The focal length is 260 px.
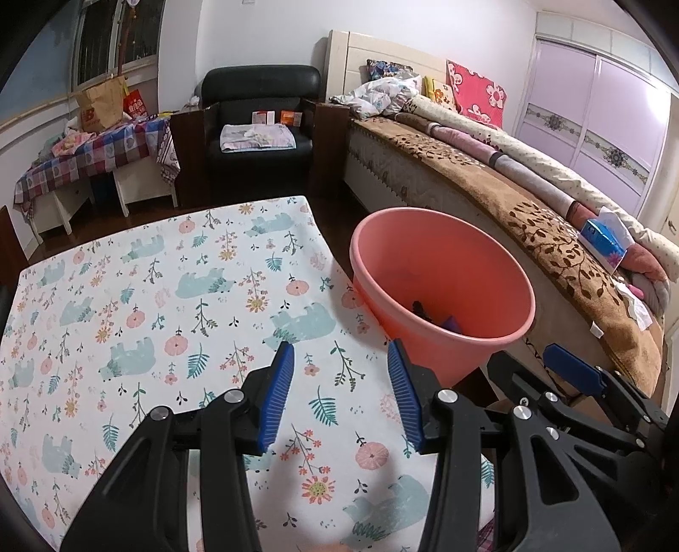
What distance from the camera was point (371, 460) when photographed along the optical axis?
0.14m

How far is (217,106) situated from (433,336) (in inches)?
64.87

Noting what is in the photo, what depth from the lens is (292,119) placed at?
1.36 metres

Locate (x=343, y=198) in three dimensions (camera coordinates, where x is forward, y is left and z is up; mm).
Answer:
(1434, -16, 462)

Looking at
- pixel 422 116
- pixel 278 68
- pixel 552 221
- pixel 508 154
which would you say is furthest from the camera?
pixel 278 68

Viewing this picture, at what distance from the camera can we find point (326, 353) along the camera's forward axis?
0.675 ft

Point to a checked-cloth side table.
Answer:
(98, 153)

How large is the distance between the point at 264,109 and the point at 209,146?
519 millimetres

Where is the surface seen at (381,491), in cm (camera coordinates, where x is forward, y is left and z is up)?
(12.7, -2.7, -13.7)

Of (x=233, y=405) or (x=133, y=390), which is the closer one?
(x=233, y=405)

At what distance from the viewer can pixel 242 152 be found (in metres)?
1.05

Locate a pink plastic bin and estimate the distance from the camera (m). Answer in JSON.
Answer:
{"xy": [441, 271], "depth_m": 0.385}

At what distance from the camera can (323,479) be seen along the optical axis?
131mm

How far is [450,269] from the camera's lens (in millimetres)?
374

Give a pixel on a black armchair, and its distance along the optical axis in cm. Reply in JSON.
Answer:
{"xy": [260, 167], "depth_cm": 115.9}

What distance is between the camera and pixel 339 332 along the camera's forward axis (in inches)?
8.74

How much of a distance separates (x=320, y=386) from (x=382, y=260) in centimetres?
21.9

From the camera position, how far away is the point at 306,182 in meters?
1.32

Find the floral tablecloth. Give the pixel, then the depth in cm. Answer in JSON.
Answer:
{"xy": [169, 306], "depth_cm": 21.4}

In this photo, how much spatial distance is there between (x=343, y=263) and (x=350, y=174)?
550 mm

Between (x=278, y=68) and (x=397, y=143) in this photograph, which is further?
(x=278, y=68)
